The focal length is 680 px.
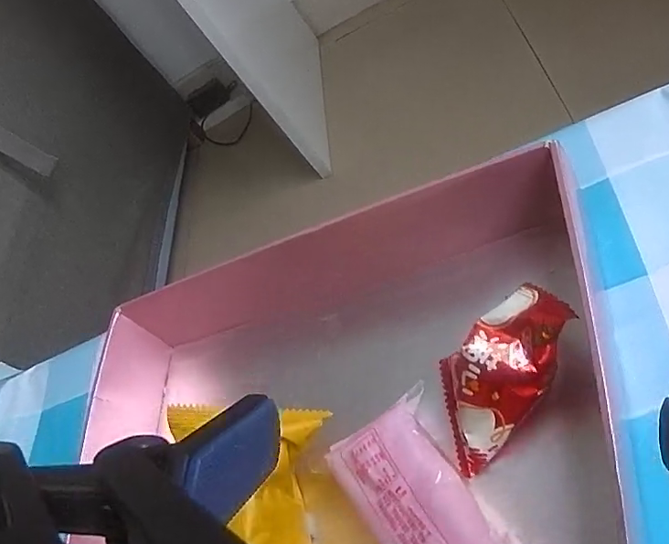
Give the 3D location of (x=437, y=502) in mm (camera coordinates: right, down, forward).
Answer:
(31, 75, 211)

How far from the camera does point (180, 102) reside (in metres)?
1.181

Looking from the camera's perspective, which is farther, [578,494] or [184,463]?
[578,494]

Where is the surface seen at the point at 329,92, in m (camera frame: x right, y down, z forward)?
(-0.013, -0.289, 1.082)

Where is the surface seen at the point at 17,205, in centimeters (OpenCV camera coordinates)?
(-37.3, -7.2, 73.0)

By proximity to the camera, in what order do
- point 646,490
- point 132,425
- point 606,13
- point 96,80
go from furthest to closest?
point 96,80, point 606,13, point 132,425, point 646,490

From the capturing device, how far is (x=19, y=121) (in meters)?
0.773

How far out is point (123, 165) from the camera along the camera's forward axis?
959 mm

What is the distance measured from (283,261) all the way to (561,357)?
13.6cm

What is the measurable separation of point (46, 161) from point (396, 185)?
44.0 cm

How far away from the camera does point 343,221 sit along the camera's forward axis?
29.3 cm

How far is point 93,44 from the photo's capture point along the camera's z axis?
0.986 m

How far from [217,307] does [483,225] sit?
0.482ft

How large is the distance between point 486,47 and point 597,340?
0.829m

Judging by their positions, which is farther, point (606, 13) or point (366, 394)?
point (606, 13)

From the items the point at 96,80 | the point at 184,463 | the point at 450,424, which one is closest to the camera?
the point at 184,463

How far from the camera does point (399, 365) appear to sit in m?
0.289

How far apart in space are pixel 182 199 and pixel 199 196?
0.127 ft

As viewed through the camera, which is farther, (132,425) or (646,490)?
(132,425)

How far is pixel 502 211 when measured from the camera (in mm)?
278

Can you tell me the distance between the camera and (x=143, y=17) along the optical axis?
1103 mm

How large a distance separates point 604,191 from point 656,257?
0.045m

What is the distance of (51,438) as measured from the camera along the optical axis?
0.412 metres
